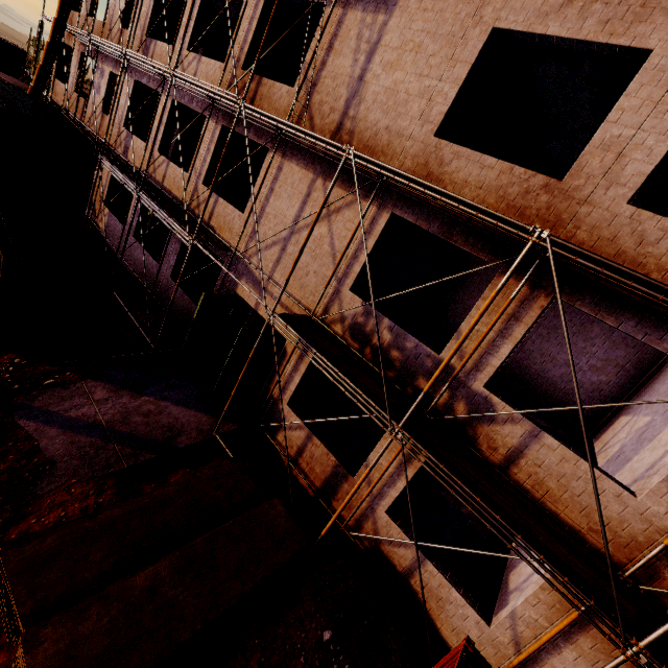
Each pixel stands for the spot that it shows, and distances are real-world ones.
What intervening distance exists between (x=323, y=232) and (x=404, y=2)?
558cm

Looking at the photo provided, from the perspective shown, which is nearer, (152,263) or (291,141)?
(291,141)

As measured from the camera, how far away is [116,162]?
1434 centimetres

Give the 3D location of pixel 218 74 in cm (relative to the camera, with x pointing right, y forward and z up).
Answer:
(-416, 1205, 936)

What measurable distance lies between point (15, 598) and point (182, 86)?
15808 mm

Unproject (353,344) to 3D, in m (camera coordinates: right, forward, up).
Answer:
(0.51, 8.77, -0.29)

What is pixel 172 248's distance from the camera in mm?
13828

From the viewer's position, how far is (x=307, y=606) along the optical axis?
684 centimetres

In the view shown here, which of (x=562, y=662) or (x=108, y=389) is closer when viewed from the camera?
(x=562, y=662)

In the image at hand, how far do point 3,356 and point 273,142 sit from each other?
31.1 ft

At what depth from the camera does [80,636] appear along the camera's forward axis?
14.0ft

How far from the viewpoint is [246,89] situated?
855 cm

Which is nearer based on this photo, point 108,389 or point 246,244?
point 108,389

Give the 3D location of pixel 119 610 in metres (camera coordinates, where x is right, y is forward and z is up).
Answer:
(-3.00, 4.67, -3.86)

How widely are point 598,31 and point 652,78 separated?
4.35 ft

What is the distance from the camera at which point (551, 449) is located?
20.5 ft

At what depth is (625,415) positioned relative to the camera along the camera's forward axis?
10.8 m

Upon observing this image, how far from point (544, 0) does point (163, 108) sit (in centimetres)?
1065

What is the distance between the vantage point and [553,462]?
6238 mm

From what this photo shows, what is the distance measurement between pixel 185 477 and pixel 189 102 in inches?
541

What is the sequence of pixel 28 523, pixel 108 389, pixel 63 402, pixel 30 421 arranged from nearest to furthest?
pixel 28 523 < pixel 30 421 < pixel 63 402 < pixel 108 389

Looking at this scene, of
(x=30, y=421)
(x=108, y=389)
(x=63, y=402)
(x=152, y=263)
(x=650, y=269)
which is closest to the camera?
(x=650, y=269)

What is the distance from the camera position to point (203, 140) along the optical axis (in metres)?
12.6
